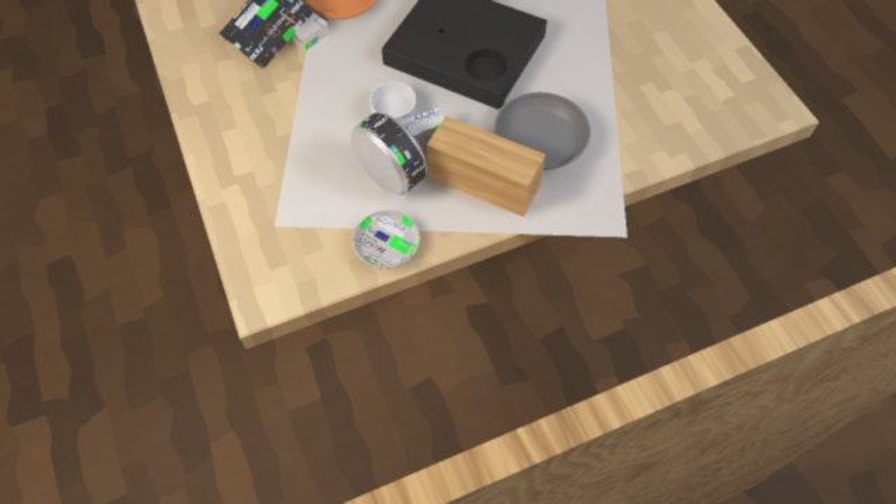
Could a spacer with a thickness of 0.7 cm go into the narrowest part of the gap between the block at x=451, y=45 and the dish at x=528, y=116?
yes
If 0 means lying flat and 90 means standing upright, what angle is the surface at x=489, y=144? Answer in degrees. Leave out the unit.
0
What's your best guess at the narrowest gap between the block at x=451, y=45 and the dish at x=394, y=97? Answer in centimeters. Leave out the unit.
3.2
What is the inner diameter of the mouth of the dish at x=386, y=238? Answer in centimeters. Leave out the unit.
6.6
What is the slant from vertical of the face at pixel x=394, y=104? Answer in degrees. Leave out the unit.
90
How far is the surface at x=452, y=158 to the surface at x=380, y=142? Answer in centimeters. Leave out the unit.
7.8
